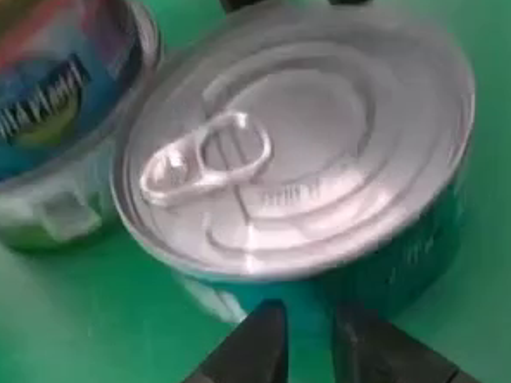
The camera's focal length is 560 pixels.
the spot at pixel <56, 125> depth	138 millimetres
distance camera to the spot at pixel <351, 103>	125 millimetres
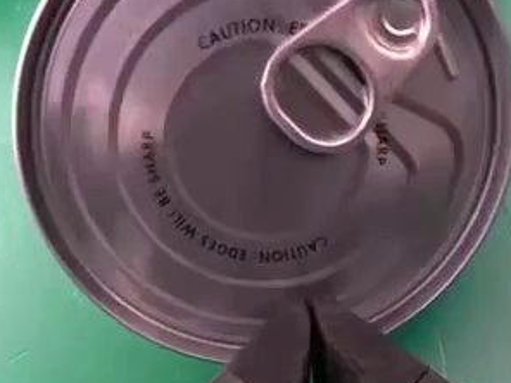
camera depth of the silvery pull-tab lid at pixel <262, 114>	105 millimetres
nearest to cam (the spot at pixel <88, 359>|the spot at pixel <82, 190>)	the spot at pixel <82, 190>
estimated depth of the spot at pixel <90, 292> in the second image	108 millimetres
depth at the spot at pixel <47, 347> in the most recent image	143 millimetres
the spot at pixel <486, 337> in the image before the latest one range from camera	119 millimetres
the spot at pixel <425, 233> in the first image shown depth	112 millimetres
